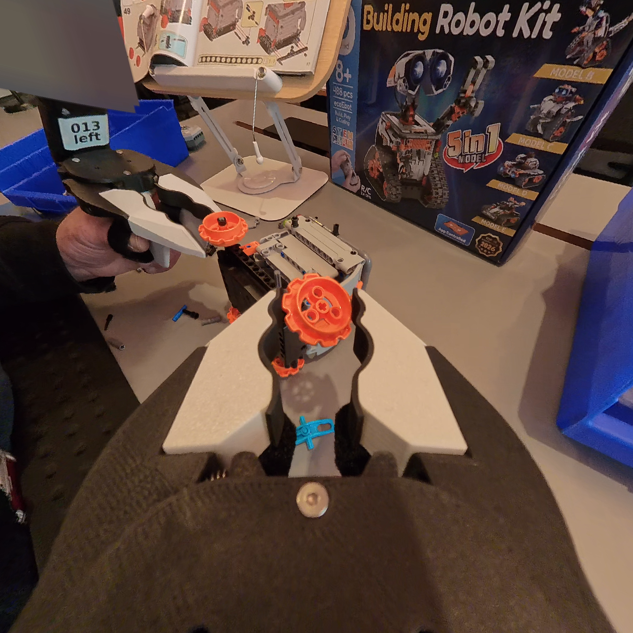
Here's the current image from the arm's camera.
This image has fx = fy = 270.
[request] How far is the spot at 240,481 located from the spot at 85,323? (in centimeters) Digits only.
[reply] 39.1
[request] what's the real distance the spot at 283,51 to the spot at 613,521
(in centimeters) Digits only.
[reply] 53.1
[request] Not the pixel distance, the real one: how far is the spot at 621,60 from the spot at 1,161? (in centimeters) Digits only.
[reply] 84.1
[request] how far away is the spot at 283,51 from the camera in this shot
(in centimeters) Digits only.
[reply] 31.0
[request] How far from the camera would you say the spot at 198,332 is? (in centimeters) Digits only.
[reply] 32.1
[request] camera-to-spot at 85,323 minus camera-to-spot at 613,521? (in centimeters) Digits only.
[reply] 14.5
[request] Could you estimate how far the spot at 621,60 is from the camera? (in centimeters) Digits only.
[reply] 18.4
